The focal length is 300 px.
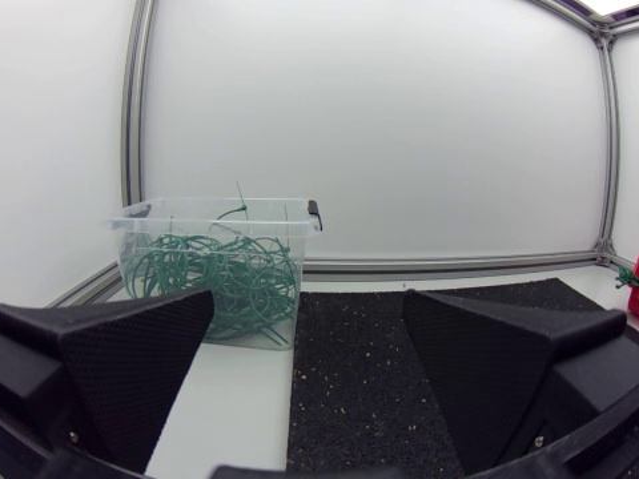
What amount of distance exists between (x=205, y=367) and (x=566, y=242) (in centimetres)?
95.5

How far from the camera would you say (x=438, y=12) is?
0.51 meters

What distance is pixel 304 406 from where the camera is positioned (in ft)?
0.87

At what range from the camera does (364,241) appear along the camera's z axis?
0.65 metres

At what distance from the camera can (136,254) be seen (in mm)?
332

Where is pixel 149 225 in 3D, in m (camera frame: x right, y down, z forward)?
(-0.198, -0.014, 0.313)

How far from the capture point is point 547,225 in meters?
0.66

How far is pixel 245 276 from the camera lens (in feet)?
1.10

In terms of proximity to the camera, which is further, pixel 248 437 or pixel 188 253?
pixel 188 253

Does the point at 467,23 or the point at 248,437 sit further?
the point at 467,23

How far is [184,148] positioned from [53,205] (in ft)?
1.00

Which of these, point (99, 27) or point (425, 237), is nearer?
point (99, 27)

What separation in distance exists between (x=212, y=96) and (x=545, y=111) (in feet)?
2.71

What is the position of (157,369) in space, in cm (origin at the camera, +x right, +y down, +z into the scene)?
(-4.3, 3.6, 6.9)

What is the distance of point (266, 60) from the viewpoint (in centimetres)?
53.0

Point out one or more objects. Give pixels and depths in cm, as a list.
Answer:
- bin [213, 205]: 47.3 cm

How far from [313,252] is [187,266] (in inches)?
13.65

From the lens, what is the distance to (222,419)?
24.8 centimetres
